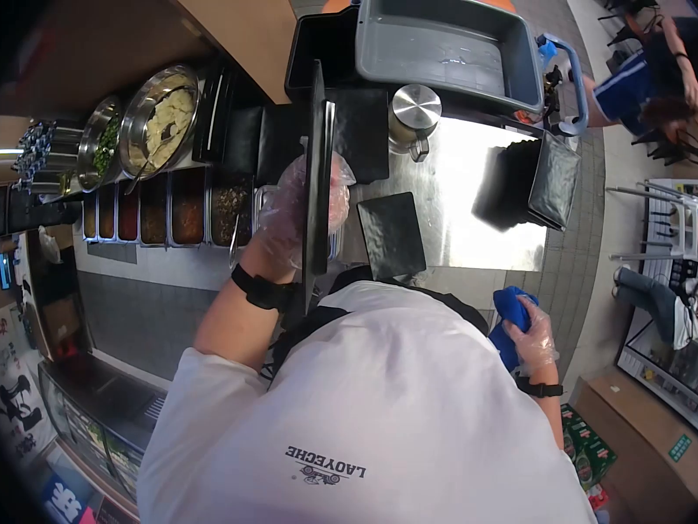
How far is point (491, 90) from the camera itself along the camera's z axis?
59.6 cm

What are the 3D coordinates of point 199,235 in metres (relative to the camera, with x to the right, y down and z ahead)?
(-0.484, -0.081, 0.767)

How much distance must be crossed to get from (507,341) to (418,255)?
0.970ft

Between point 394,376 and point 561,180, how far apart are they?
1.900ft

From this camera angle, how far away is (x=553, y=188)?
0.462 meters

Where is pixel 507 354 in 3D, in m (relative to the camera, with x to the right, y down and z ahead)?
(0.311, 0.187, 0.443)

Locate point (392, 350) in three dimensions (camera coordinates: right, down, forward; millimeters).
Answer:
(49, 102, 296)

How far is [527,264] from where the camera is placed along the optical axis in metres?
0.647

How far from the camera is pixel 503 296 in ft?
1.565

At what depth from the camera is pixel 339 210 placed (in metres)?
0.278

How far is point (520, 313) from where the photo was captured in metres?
0.437

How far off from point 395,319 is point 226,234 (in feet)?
1.916

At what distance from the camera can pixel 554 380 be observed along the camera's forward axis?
0.349 metres

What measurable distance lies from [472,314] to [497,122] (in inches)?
28.85

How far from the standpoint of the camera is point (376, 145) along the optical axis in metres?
0.474

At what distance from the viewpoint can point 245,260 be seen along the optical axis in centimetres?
31.6

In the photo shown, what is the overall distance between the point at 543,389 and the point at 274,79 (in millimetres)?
1000

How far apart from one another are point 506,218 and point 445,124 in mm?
1019
